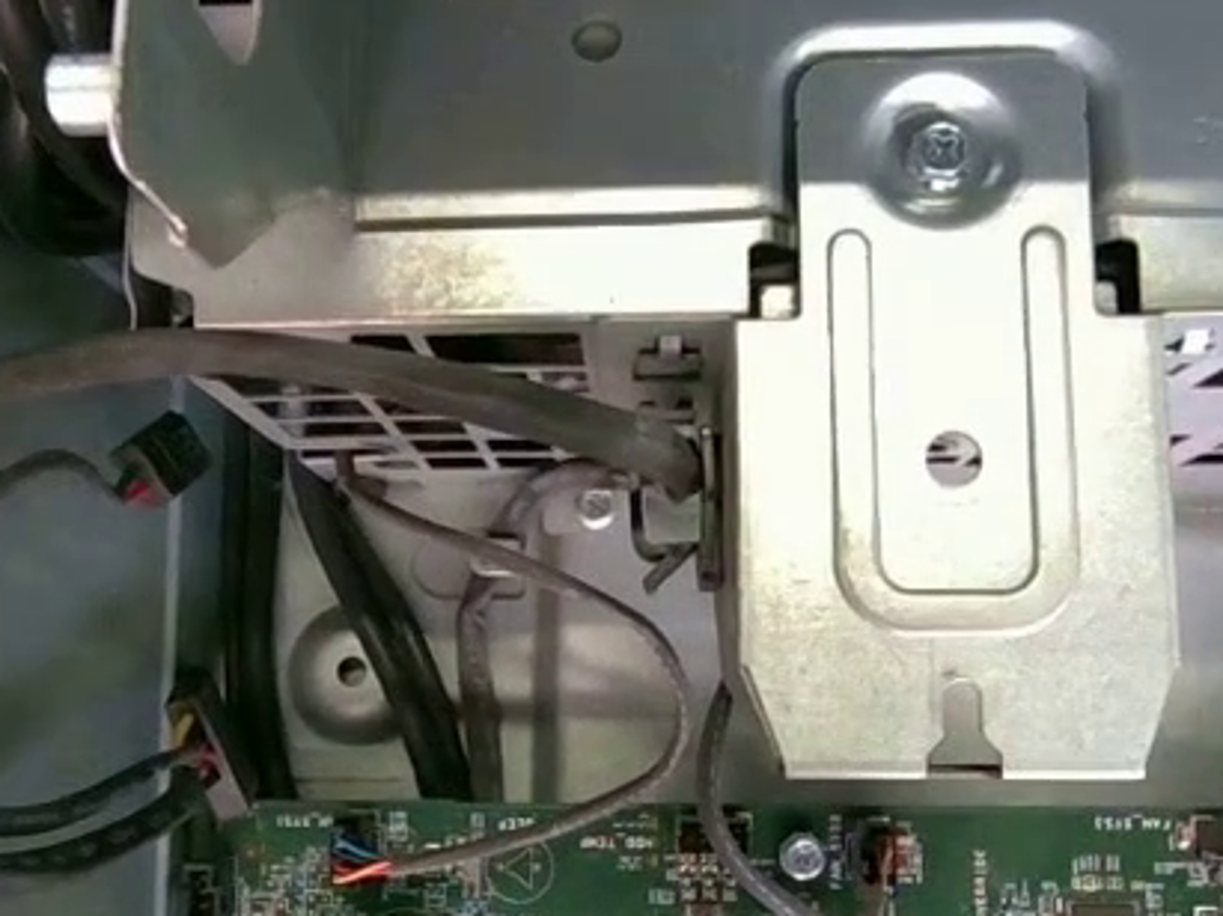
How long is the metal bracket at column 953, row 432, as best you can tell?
roughly 2.7 in

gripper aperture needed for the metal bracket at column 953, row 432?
roughly 1.8 in

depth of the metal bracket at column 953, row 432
roughly 4.9 in

